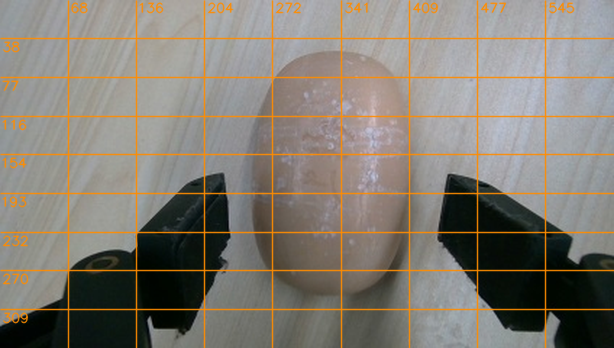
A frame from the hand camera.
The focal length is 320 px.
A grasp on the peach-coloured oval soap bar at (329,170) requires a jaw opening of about 5.7 centimeters.
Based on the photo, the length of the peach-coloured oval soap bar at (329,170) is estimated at 9.1 centimeters.
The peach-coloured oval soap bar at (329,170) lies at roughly 10.9 centimeters from the camera.
